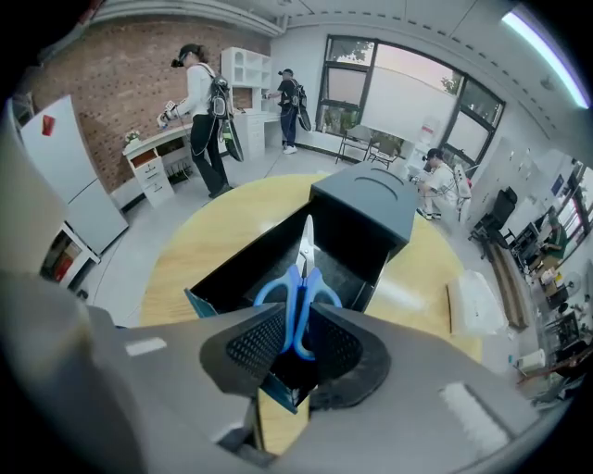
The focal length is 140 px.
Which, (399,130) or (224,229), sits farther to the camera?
(399,130)

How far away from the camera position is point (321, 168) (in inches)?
85.43

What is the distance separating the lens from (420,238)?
23.7cm

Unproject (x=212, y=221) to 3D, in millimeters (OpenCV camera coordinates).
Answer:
(-149, -19, 220)

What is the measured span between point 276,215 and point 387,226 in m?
0.177

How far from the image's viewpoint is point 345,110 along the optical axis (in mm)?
2214

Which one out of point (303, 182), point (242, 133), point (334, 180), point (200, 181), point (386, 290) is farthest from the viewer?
point (242, 133)

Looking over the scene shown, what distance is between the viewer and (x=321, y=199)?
0.192 metres

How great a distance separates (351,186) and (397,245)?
0.111 m

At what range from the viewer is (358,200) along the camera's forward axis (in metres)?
0.179

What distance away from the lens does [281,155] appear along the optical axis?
7.873 feet

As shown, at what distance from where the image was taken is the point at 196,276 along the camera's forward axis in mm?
159

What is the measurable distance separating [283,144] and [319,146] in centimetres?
80.1

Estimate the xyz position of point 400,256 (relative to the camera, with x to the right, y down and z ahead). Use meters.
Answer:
(0.175, 0.041, 0.203)

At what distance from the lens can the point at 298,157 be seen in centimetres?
239.8

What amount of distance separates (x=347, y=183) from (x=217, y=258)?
22.7cm

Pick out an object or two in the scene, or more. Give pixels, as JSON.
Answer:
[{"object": "scissors", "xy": [303, 274]}]
